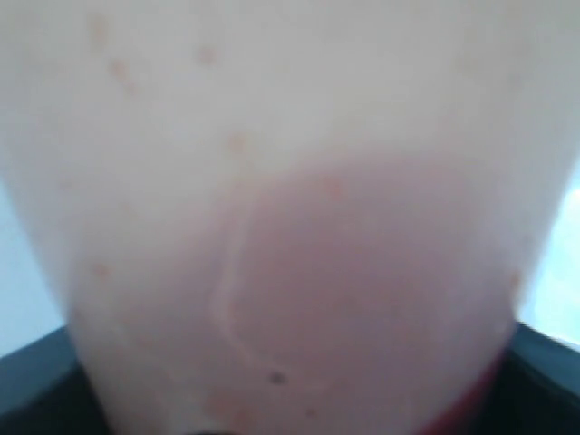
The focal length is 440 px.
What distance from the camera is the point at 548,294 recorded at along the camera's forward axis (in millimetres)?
222

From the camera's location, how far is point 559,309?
0.214 metres

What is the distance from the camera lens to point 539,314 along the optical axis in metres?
0.218

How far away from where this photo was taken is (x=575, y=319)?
20.6cm

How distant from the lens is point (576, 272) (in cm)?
22.2
